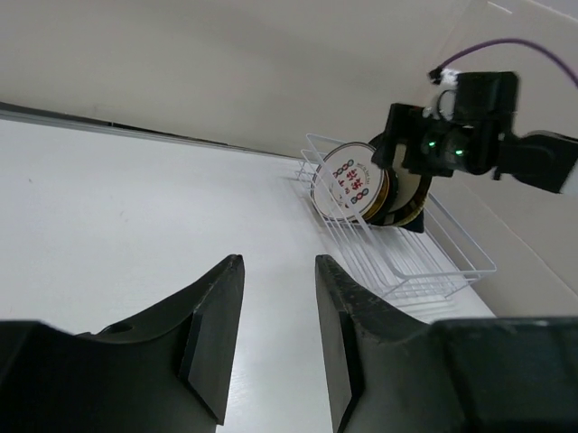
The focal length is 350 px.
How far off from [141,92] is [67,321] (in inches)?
18.99

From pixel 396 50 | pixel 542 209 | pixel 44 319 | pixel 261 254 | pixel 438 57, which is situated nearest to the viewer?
pixel 44 319

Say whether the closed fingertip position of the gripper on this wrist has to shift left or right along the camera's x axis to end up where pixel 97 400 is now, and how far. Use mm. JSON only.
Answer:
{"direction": "left", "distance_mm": 20}

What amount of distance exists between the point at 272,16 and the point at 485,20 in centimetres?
54.4

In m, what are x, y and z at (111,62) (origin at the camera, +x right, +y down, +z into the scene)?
(-0.329, -0.291, 0.640)

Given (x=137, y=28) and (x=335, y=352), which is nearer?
(x=335, y=352)

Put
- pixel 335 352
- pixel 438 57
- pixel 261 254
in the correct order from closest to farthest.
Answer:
1. pixel 335 352
2. pixel 261 254
3. pixel 438 57

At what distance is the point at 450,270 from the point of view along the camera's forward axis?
2.862ft

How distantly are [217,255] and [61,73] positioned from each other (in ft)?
1.416

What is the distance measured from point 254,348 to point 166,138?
499 millimetres

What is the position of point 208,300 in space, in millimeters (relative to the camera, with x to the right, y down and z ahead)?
(-22, 21, 93)

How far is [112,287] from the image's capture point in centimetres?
44.9

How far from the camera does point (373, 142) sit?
837mm

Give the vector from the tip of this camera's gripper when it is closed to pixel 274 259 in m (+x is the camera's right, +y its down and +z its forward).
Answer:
(-0.025, 0.050, 0.472)

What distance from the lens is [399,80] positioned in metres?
0.953

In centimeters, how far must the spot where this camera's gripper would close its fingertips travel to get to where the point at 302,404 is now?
36.7

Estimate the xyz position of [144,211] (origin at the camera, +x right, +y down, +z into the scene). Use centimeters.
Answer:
(-23.8, -1.6, 56.8)

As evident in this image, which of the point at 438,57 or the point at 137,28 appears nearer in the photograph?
the point at 137,28

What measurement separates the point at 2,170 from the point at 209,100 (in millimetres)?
406

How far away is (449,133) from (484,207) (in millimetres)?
510

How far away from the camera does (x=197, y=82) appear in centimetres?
73.0

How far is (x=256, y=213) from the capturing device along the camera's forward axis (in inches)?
27.32

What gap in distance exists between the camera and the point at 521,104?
788 mm

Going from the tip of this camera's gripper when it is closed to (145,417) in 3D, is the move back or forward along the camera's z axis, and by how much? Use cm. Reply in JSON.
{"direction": "back", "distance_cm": 9.0}

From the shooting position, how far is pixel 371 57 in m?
0.862

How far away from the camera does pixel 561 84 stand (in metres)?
0.727

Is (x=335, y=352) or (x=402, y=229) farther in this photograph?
(x=402, y=229)
